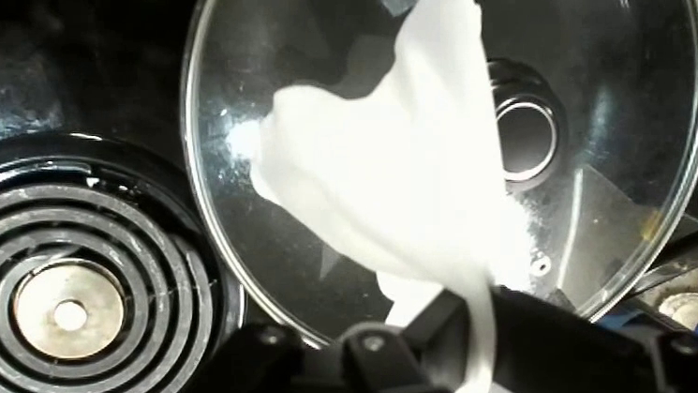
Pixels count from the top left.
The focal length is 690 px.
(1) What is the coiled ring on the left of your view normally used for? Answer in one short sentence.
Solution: It is a stove burner, used to heat pots and pans.
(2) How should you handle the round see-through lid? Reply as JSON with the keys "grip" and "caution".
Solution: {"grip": "hold it by the knob in the middle", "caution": "move it slowly and set it down gently, as it may be glass and could break"}
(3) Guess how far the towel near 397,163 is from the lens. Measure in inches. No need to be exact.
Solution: 6 inches
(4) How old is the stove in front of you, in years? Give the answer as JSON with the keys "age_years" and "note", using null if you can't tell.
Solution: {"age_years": null, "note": "the stove's age can't be told from the photo"}
